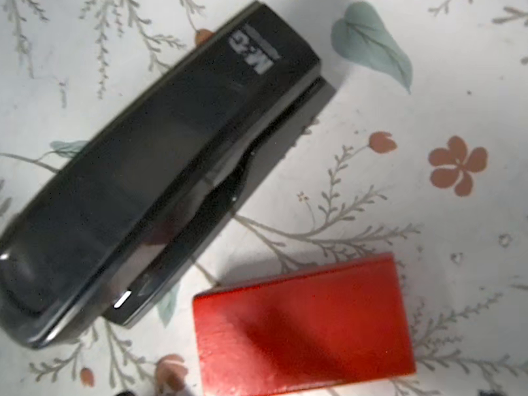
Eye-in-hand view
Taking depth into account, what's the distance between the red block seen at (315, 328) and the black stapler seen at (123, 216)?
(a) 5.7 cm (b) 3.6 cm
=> (a) 5.7 cm
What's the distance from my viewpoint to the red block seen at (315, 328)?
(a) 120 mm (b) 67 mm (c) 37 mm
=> (a) 120 mm
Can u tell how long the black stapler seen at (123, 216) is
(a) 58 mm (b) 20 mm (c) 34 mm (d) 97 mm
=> (d) 97 mm
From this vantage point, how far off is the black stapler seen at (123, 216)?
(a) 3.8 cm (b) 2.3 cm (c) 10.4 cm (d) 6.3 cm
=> (c) 10.4 cm
